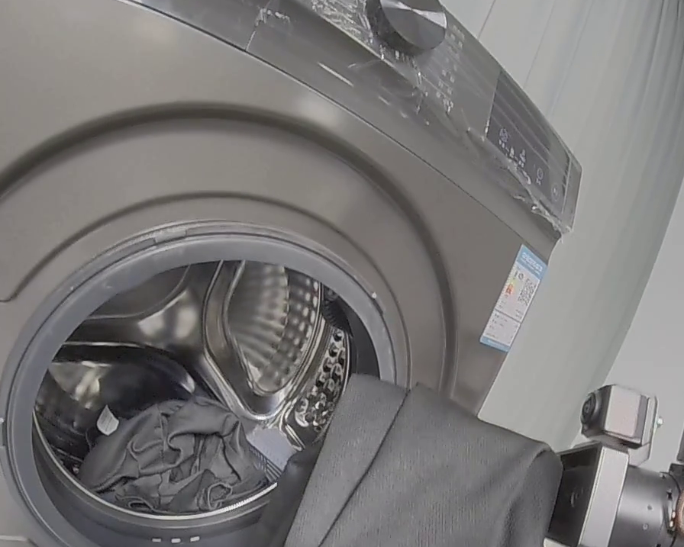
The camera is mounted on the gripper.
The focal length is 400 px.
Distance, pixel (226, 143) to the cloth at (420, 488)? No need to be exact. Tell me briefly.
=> Taking depth into account, pixel (226, 143) and the cloth at (420, 488) are 0.22 m apart.
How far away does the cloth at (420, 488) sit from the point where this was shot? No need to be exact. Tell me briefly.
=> Seen from the camera, the cloth at (420, 488) lies at a depth of 0.16 m.
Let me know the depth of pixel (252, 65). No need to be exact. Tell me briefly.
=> Pixel (252, 65) has a depth from the camera of 0.22 m.
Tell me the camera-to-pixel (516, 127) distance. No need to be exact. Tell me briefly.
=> Pixel (516, 127) is at a depth of 0.34 m.
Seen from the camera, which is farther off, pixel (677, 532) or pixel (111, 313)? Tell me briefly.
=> Between pixel (677, 532) and pixel (111, 313), the one lying at greater depth is pixel (111, 313).
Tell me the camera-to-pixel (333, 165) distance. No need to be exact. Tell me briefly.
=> Relative to the camera, pixel (333, 165) sits at a depth of 0.27 m.
